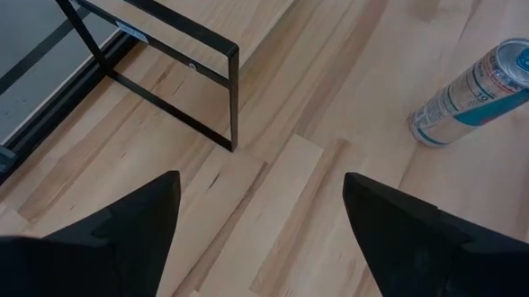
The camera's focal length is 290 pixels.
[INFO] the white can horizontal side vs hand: right
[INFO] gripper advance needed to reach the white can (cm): 15.7
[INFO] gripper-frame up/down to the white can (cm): up: 0.7
